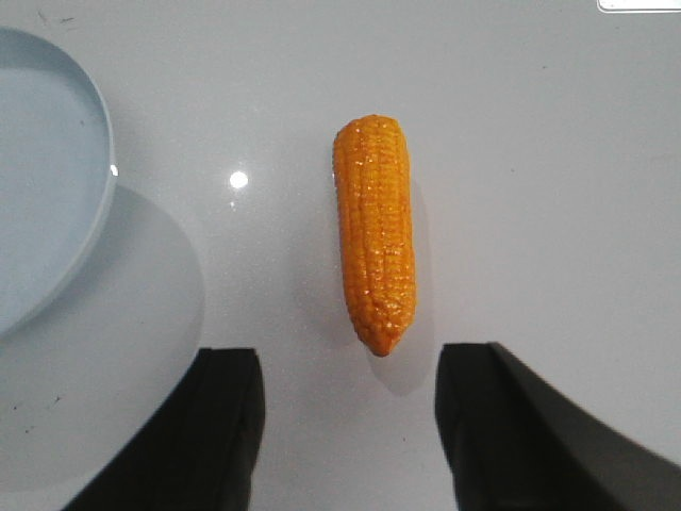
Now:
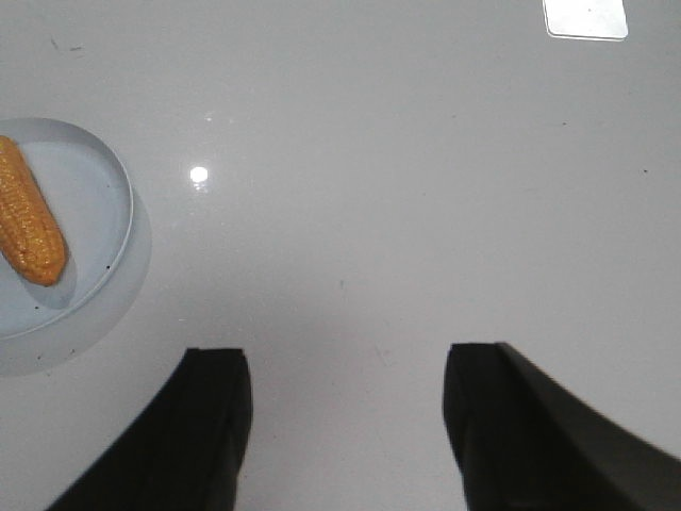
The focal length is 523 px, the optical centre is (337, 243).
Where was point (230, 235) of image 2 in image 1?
[257, 237]
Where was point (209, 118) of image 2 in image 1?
[226, 90]
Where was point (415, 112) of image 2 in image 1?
[492, 64]
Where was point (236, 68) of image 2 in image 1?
[258, 27]
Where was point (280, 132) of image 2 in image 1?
[316, 102]
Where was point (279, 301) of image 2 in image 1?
[324, 323]
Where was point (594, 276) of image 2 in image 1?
out of view
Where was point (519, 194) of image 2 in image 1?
[647, 162]
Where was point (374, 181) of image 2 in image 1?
[443, 156]
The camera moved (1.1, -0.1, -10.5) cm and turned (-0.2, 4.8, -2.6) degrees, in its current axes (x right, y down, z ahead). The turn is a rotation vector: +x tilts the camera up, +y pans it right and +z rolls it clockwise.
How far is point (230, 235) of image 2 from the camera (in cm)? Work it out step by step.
In image 1: (257, 237)
Lens distortion: small
With the camera's turn undone = (257, 237) rotated by (0.2, -4.8, 2.6) degrees = (212, 230)
Parallax in x = 212 − 230 = -18 px
Pixels from centre = 212 − 337 = -125 px
Depth = (focal length × move right − pixels from centre × move ahead) / parallax = (523 × 1.1 − (-125) × (-10.5)) / (-18) = (575.3 − 1312.5) / (-18) = -737.2 / (-18) = 41.0 cm
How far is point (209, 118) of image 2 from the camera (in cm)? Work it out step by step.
In image 1: (226, 90)
Lens distortion: small
With the camera's turn undone = (226, 90) rotated by (0.2, -4.8, 2.6) degrees = (186, 79)
Parallax in y = 79 − 118 = -39 px
Pixels from centre = 79 − 243 = -164 px
Depth = (focal length × move down − pixels from centre × move ahead) / parallax = (523 × (-0.1) − (-164) × (-10.5)) / (-39) = (-52.3 − 1722) / (-39) = -1774.3 / (-39) = 45.5 cm
